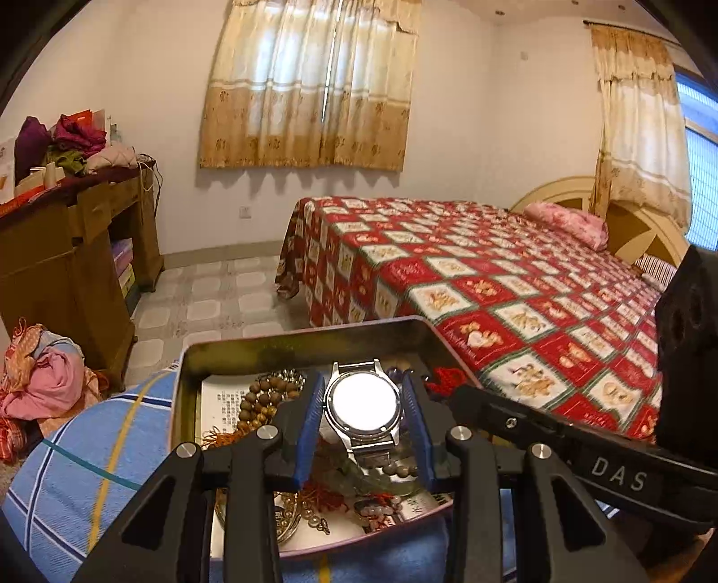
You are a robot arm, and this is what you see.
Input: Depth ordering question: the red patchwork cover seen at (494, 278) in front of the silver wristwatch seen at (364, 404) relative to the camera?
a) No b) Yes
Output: a)
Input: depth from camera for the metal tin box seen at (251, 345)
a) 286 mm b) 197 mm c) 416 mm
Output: b)
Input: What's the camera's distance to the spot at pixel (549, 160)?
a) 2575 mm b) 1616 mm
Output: b)
